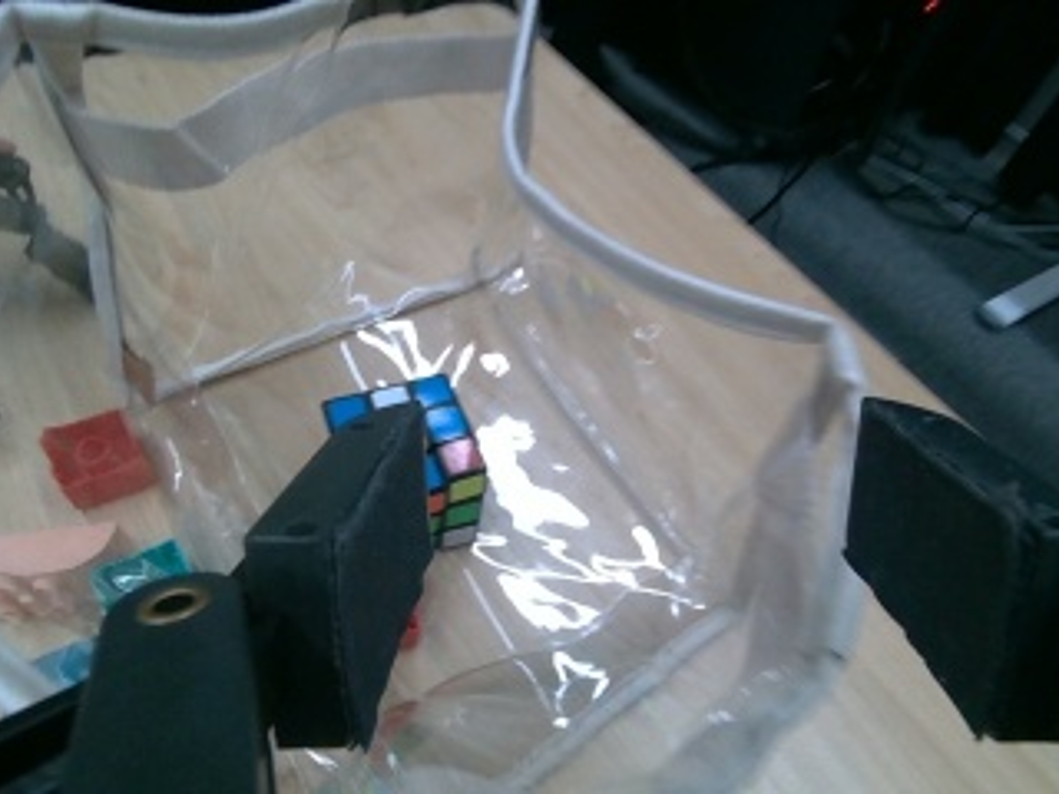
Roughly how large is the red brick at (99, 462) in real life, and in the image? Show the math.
True span ~ 3.9 cm
Edges: (83, 418), (114, 502)
Apparent span = sqrt((114 - 83)**2 + (502 - 418)**2) = 90 px
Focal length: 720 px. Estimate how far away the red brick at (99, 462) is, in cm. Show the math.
Depth = focal length * true span / apparent span = 720 * 3.9 / 90 = 31.2 cm
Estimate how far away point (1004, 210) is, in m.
1.816
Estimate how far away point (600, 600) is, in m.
0.331
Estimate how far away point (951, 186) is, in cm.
183.1
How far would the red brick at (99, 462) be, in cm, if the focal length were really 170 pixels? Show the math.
Depth = focal length * true span / apparent span = 170 * 3.9 / 90 = 7.4 cm
